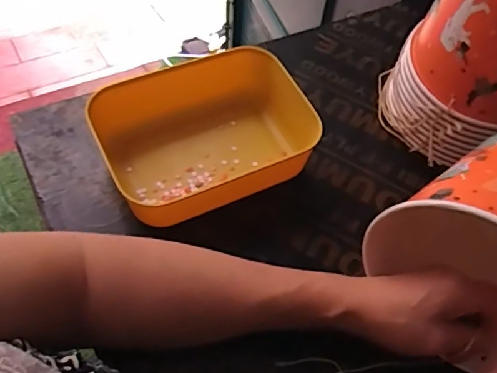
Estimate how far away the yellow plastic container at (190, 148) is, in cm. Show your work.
Endpoints: (107, 170), (303, 93)
Real span ≈ 19.8 cm
Span in pixels = √((303 − 107)² + (170 − 93)²) = 211 px
Focal length ≈ 490 px
Distance from the camera = focal length × real span ÷ span in pixels = 490 × 19.8 ÷ 211 = 46.0 cm
